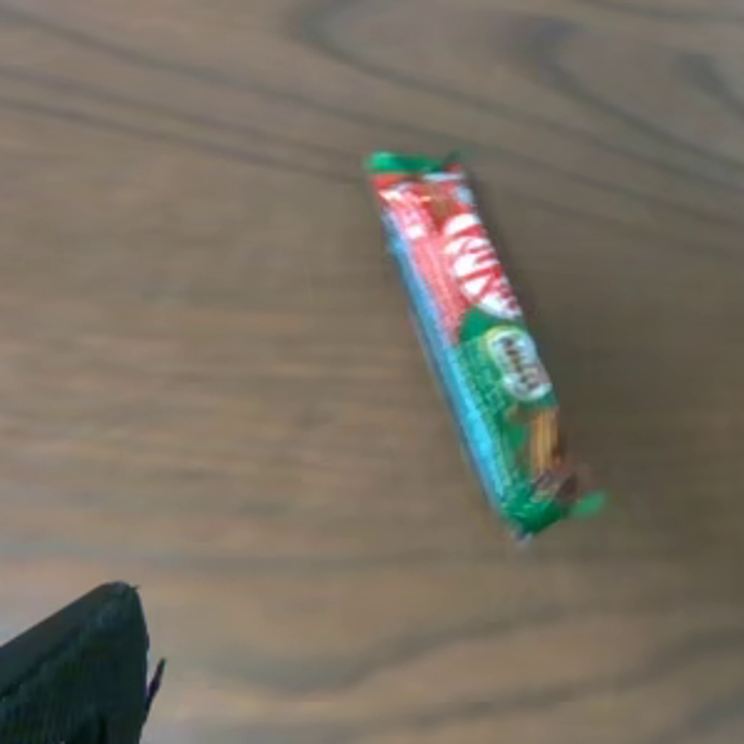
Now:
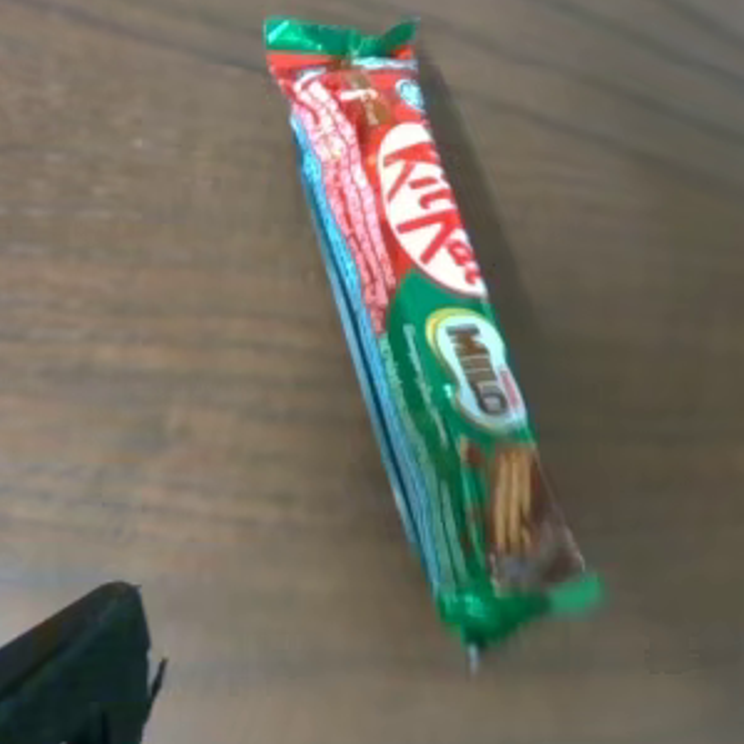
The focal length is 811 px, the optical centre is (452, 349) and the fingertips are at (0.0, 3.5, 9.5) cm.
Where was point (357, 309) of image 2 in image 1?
[437, 332]
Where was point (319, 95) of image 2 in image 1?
[407, 199]
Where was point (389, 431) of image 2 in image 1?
[461, 408]
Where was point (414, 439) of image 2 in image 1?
[478, 411]
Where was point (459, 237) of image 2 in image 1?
[502, 282]
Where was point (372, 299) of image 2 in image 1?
[446, 325]
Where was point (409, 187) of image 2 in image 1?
[468, 253]
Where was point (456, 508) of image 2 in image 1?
[508, 452]
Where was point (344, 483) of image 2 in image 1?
[433, 443]
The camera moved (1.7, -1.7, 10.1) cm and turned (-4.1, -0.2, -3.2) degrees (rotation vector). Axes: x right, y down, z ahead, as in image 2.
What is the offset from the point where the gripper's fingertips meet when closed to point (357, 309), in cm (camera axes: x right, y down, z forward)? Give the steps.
In image 1: (437, 332)
Lens distortion: small
Without the rotation = (437, 332) rotated by (4.1, 0.2, 3.2) degrees = (442, 273)
Shift in x = 442 - 357 = 85 px
Pixels from centre = 442 - 452 = -10 px
Depth = (focal length * move right - pixels from centre * move ahead) / shift = (811 * 1.7 - (-10) * 10.1) / 85 = (1378.7 - (-101)) / 85 = 1479.7 / 85 = 17.4 cm
Right of the camera = (x - centre x) * depth / focal length = (357 - 452) * 17.4 / 811 = -2.0 cm
Down from the camera = (y - centre y) * depth / focal length = (309 - 349) * 17.4 / 811 = -0.9 cm
Offset = (right, down, depth) - fingertips = (-2.0, -0.9, 17.4) - (0.0, 3.5, 9.5) = (-2.0, -4.4, 7.9) cm
Between the fingers? no
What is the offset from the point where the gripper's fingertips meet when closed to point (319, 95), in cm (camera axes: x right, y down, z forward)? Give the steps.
In image 1: (407, 199)
Lens distortion: small
Without the rotation = (407, 199) rotated by (4.1, 0.2, 3.2) degrees = (419, 136)
Shift in x = 419 - 319 = 100 px
Pixels from centre = 419 - 452 = -33 px
Depth = (focal length * move right - pixels from centre * move ahead) / shift = (811 * 1.7 - (-33) * 10.1) / 100 = (1378.7 - (-333.3)) / 100 = 1712 / 100 = 17.1 cm
Right of the camera = (x - centre x) * depth / focal length = (319 - 452) * 17.1 / 811 = -2.8 cm
Down from the camera = (y - centre y) * depth / focal length = (95 - 349) * 17.1 / 811 = -5.4 cm
Offset = (right, down, depth) - fingertips = (-2.8, -5.4, 17.1) - (0.0, 3.5, 9.5) = (-2.8, -8.9, 7.6) cm
Between the fingers? no
